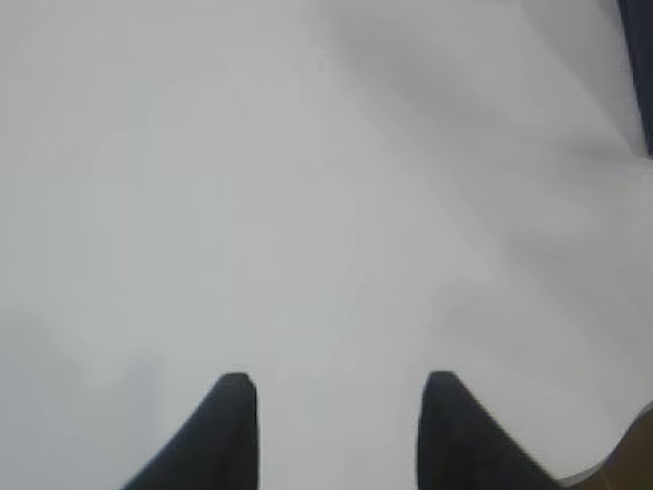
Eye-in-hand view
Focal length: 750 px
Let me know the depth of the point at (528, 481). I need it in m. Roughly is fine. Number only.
0.09
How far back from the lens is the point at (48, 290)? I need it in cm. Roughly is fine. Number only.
43
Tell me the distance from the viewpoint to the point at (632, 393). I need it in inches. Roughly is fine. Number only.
15
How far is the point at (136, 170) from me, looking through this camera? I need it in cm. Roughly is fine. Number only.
48
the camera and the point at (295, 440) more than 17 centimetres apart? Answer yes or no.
yes
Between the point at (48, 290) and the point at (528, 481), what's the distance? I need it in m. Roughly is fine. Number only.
0.39
